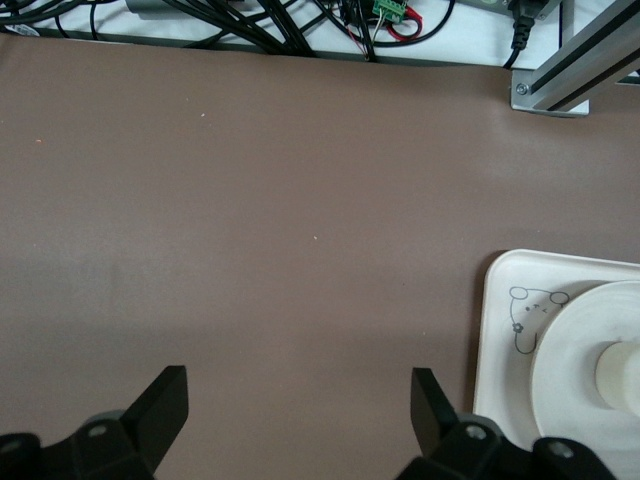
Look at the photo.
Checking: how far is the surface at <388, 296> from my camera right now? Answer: 36.8 cm.
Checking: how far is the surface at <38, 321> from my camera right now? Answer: 35.0 cm.
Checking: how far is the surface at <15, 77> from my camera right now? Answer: 36.8 cm.
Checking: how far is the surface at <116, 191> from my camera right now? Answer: 36.4 cm.
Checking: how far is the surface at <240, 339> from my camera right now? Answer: 35.8 cm.
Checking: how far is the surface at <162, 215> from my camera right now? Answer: 36.4 cm.
